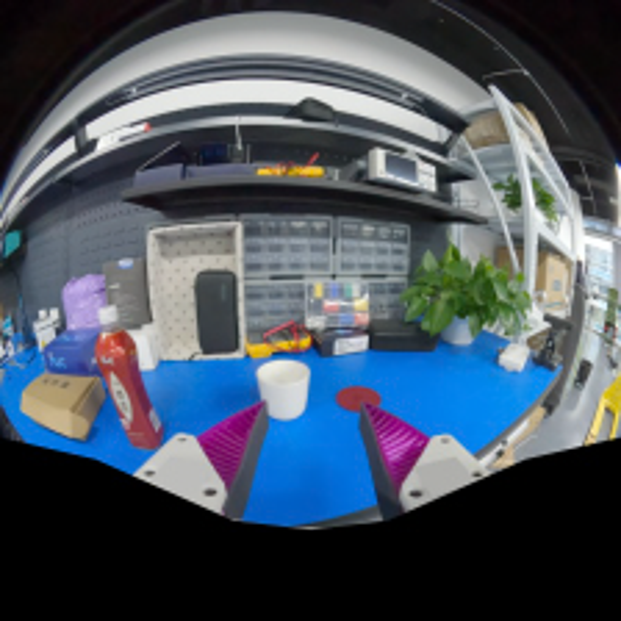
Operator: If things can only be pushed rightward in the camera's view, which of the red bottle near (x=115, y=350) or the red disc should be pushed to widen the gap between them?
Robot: The red disc.
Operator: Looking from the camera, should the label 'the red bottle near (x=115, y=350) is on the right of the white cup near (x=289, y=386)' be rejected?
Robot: Yes.
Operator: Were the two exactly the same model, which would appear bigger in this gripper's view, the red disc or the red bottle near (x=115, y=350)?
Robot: The red bottle.
